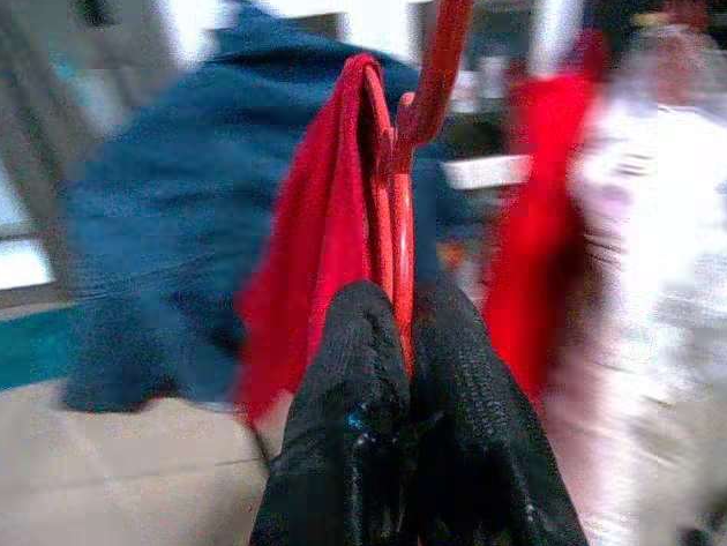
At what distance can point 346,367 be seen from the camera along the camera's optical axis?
6.4cm

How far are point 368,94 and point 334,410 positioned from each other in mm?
104

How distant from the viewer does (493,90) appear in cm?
94.6

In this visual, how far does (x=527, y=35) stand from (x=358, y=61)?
2.952ft

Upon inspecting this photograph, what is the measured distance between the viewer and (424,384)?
0.069 meters

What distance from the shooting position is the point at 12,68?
0.977m

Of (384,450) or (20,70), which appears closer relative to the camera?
(384,450)

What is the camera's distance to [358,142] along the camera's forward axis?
13.8 centimetres

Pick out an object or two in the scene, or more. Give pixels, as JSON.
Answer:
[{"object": "red hanger", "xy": [399, 226]}]

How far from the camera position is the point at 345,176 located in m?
0.131

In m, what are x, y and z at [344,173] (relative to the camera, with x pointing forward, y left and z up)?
(0.132, 0.005, 0.028)

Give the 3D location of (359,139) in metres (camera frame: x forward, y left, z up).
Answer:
(0.139, 0.001, 0.040)

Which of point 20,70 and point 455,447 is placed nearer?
point 455,447

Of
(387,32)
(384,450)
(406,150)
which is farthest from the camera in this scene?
(387,32)

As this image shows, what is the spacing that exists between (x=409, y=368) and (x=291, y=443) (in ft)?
0.075

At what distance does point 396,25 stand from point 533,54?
280 millimetres

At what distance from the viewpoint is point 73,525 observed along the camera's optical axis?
0.868 metres

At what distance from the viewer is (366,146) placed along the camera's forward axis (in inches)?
5.43
